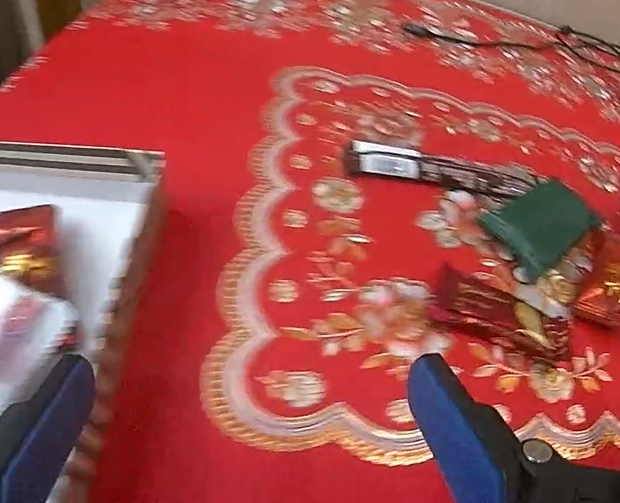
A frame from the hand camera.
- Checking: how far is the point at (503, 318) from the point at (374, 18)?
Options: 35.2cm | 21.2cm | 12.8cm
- 35.2cm
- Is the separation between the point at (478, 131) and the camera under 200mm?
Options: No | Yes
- No
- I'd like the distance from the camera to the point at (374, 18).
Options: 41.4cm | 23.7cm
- 41.4cm
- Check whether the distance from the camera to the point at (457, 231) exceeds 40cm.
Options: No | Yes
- No
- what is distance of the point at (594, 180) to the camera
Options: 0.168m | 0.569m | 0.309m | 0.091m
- 0.309m
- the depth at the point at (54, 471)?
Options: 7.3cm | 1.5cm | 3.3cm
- 7.3cm
